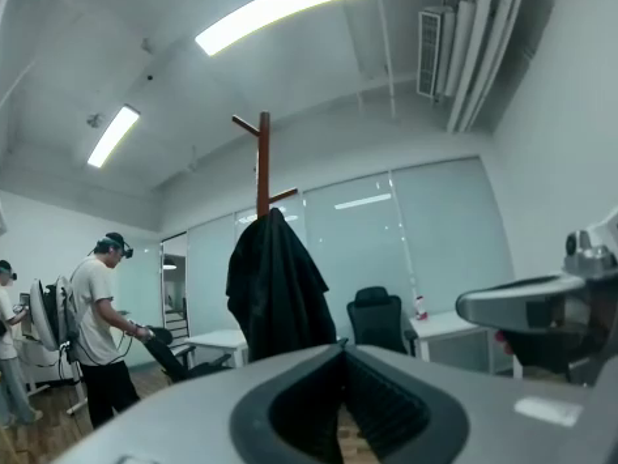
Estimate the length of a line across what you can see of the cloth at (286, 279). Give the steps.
Real size ≈ 19.3 cm
Opposite edges: (226, 293), (319, 272)
Size in the image = √((319 − 226)² + (293 − 272)²) = 95 px
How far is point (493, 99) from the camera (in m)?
1.741
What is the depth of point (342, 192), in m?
2.347
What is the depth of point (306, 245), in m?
2.369
